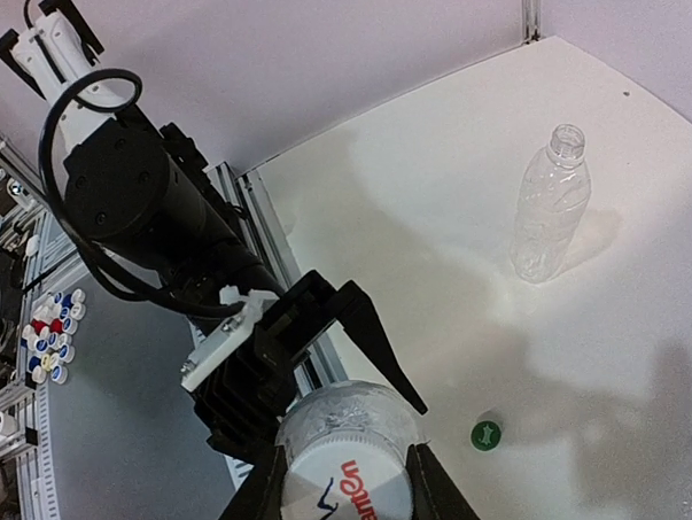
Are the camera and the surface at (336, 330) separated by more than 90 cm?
no

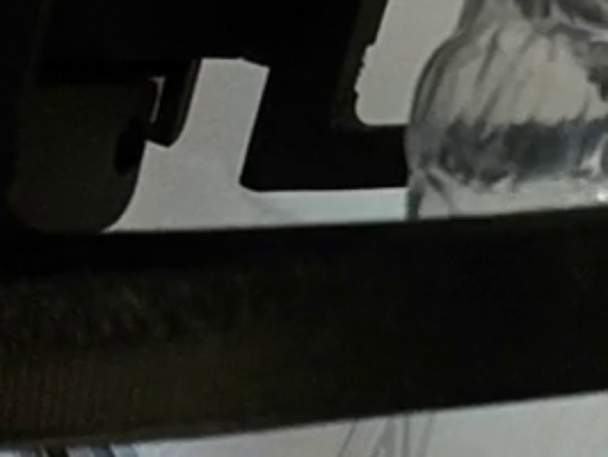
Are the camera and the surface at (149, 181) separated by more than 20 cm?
yes

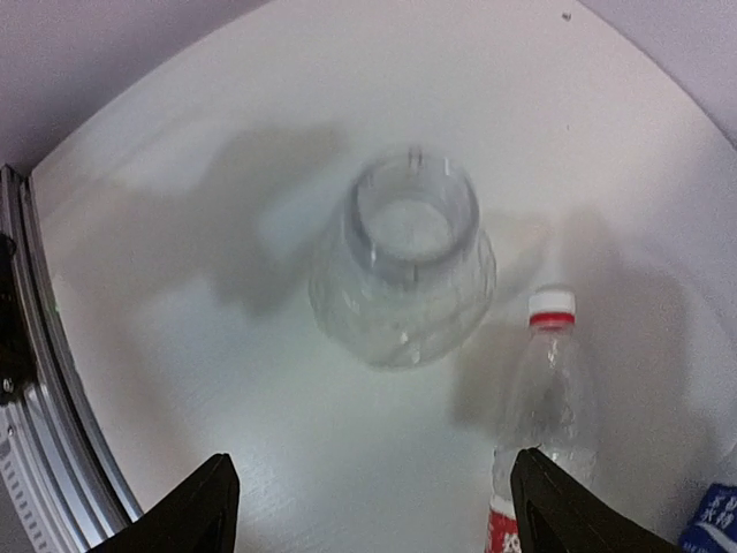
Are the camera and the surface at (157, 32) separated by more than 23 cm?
yes

